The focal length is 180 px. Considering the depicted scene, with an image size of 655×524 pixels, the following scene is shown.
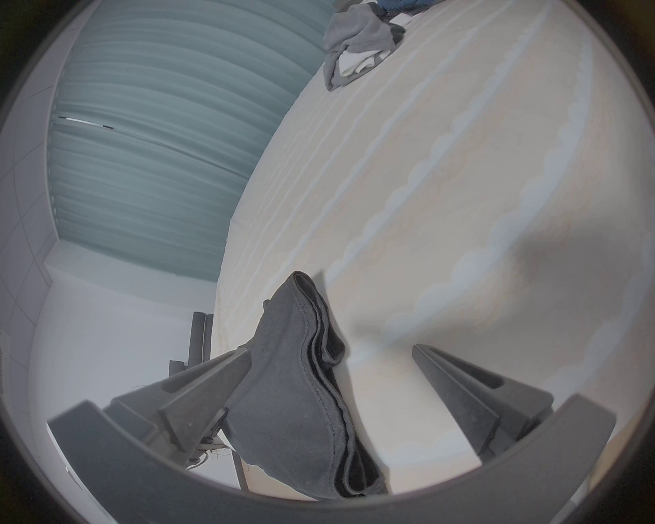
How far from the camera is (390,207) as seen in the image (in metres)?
0.133

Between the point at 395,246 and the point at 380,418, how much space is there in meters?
0.119

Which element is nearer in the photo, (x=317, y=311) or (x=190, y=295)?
(x=317, y=311)

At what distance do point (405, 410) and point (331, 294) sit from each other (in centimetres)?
10.8

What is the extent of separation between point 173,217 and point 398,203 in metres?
2.118

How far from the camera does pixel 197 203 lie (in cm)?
141.1

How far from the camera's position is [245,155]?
1.250 metres

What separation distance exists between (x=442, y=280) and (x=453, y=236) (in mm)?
28

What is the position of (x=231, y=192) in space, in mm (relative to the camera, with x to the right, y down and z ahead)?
(-888, -649, 1442)

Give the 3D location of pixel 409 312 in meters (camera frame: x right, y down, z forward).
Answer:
(0.051, 0.031, 0.102)

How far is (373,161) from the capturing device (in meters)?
0.161

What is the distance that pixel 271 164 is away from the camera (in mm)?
601

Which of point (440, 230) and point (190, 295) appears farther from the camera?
point (190, 295)

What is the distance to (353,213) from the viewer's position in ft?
0.545

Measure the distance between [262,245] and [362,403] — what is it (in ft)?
1.148

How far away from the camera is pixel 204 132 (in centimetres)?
100.8

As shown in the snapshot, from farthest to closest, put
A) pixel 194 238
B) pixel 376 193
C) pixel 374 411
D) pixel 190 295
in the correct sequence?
pixel 190 295
pixel 194 238
pixel 376 193
pixel 374 411

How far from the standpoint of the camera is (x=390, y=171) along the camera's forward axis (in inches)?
5.56

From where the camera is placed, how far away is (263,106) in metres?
1.014

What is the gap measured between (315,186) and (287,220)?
79mm

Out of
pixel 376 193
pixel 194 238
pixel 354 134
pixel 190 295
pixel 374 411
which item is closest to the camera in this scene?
pixel 374 411

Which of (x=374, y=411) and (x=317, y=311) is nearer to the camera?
(x=374, y=411)

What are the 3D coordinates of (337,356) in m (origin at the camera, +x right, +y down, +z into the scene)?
(0.008, 0.075, 0.130)
